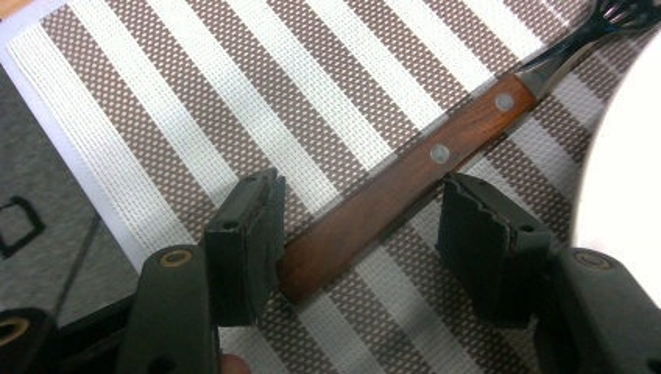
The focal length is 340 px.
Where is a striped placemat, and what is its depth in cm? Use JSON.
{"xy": [200, 92], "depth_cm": 11.5}
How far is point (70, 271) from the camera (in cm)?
70.8
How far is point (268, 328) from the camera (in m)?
0.10
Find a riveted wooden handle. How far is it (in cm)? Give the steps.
Pixel: (320, 253)
Edge pixels: (386, 168), (414, 202)
Apparent size = sqrt((414 - 386)^2 + (202 - 168)^2) = 44 px
Real size: about 1.2 cm
Distance from the camera = focal length * real size / apparent size = 340 * 1.2 / 44 = 9.3 cm
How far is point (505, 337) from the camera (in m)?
0.10
